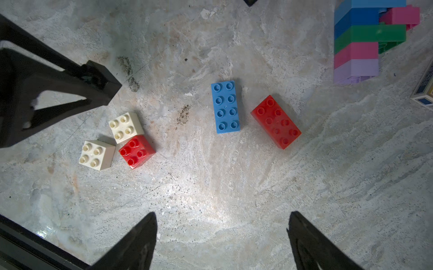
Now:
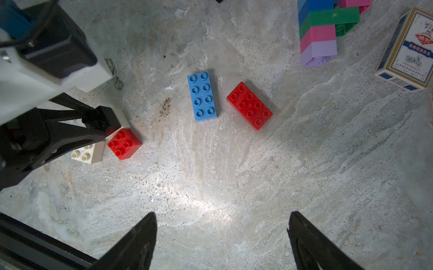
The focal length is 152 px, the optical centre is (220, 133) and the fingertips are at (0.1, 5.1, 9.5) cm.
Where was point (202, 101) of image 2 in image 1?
[226, 113]
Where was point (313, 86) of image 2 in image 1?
[344, 106]
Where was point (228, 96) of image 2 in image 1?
[254, 110]
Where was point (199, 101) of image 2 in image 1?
[222, 113]
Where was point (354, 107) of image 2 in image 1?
[387, 131]
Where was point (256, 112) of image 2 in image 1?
[283, 130]
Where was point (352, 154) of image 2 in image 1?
[380, 181]
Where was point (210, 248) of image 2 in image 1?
[221, 268]
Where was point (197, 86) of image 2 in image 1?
[222, 97]
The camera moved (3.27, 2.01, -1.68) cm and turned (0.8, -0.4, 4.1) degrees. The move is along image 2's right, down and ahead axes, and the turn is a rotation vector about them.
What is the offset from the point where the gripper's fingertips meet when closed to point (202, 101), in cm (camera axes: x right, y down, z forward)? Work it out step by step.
In image 1: (226, 113)
Lens distortion: small
Corrected for the turn = (226, 113) rotated by (-0.8, 0.4, -4.1) degrees = (226, 115)
Shift in x = 226 - 202 = 24 px
Pixels from centre = 226 - 220 = 6 px
Depth = (focal length * move right - pixels from centre * move ahead) / shift = (152 * 3.27 - 6 * (-1.68)) / 24 = (497.04 - (-10.08)) / 24 = 507.12 / 24 = 21.1 cm
Right of the camera: about -2.5 cm
Down from the camera: about -4.1 cm
From the fingertips = (right, down, depth) - fingertips = (-2.5, -4.1, 21.1) - (0.1, 5.1, 9.5) = (-2.6, -9.2, 11.6) cm
If I closed now, would that point be between the fingertips? no
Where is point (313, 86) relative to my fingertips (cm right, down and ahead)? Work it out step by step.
In image 1: (344, 106)
Lens distortion: small
Corrected for the turn = (344, 106) rotated by (-0.8, 0.4, -4.1) degrees = (343, 99)
Shift in x = 343 - 313 = 30 px
Pixels from centre = 343 - 220 = 123 px
Depth = (focal length * move right - pixels from centre * move ahead) / shift = (152 * 3.27 - 123 * (-1.68)) / 30 = (497.04 - (-206.64)) / 30 = 703.68 / 30 = 23.5 cm
Right of the camera: about 14.3 cm
Down from the camera: about -6.6 cm
From the fingertips = (right, down, depth) - fingertips = (14.3, -6.6, 23.5) - (0.1, 5.1, 9.5) = (14.2, -11.7, 14.0) cm
If I closed now, would that point be between the fingertips? no
